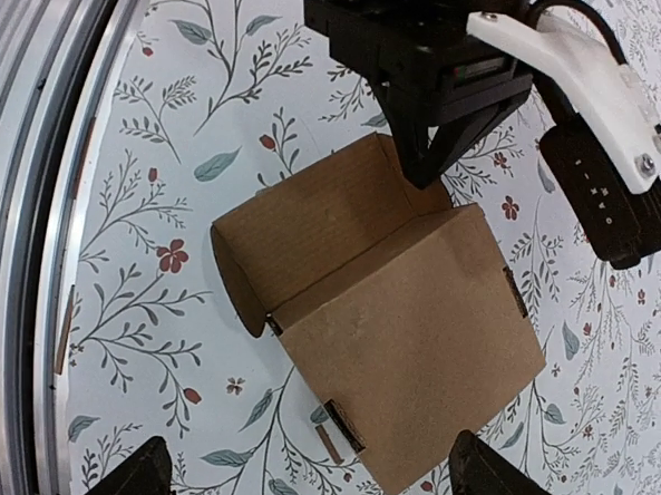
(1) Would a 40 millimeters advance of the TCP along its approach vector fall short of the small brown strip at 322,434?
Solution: yes
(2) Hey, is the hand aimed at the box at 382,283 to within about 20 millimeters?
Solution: no
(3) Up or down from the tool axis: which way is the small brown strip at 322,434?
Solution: down
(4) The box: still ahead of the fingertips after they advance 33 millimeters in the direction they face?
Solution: yes
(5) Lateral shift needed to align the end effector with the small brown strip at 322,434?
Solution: right by 9 millimeters
